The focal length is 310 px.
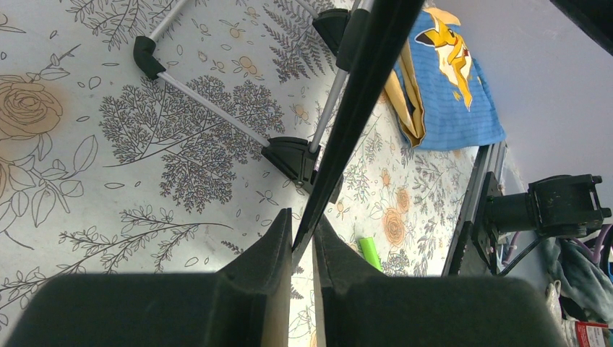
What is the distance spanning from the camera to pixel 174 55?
203 millimetres

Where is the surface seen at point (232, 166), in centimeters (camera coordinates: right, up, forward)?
(-5.2, 0.7, 21.4)

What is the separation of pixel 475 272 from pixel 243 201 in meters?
0.39

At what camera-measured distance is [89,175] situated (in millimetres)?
156

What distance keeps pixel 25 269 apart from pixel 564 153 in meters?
0.93

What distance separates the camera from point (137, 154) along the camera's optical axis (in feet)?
0.57

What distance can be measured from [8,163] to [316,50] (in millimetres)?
257

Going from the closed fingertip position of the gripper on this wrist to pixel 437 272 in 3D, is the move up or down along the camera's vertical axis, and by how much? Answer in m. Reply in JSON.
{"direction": "down", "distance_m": 0.099}

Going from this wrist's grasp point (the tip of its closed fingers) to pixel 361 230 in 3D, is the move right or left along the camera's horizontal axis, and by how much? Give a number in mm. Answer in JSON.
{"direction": "right", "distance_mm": 53}

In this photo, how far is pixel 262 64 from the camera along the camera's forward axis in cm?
25.5

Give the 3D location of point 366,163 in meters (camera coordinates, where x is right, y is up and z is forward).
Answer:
(0.061, 0.015, 0.327)

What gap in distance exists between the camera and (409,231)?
1.171 feet

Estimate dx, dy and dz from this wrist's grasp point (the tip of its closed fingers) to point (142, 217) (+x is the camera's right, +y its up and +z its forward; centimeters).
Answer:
(-8.8, -0.4, 1.9)

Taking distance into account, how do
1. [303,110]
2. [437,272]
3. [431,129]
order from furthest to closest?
[431,129] → [437,272] → [303,110]

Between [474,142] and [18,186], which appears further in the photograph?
[474,142]

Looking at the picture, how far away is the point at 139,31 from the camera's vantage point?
7.49 inches

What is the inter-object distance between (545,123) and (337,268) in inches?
32.84

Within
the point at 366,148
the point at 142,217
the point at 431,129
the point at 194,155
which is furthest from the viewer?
the point at 431,129

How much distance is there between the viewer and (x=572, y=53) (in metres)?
0.61

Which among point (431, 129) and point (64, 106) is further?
point (431, 129)

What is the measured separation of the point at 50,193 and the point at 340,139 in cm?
15.1

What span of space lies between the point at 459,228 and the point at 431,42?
29.0 cm

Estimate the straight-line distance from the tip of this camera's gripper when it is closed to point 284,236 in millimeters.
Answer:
45

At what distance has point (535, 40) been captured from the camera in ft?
2.06

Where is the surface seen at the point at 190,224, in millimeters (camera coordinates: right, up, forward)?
(-70, -28, 185)

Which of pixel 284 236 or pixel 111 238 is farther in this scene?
pixel 111 238

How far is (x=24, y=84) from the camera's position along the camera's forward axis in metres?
0.15
